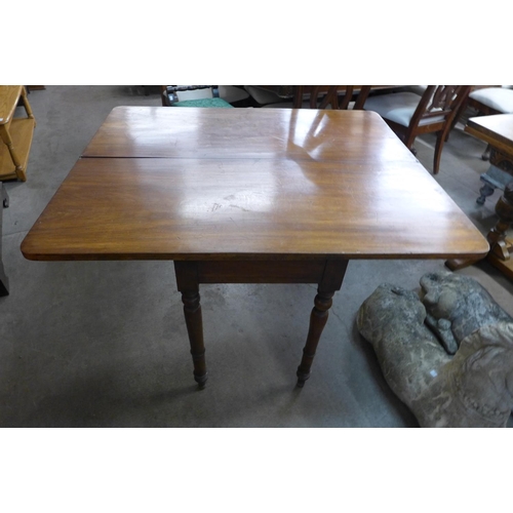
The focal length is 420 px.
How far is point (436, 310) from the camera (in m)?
1.364
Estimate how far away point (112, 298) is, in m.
1.506
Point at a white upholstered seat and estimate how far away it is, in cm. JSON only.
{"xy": [398, 108], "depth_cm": 212.5}
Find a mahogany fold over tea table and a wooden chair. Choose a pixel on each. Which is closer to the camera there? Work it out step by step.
Mahogany fold over tea table: at (247, 201), depth ≈ 93.1 cm
Wooden chair: at (418, 113), depth ≈ 197.3 cm
Compare the depths: 93.1 < 197.3
Closer: mahogany fold over tea table
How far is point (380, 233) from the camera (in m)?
0.866
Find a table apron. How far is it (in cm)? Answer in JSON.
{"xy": [261, 272], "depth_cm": 93.7}
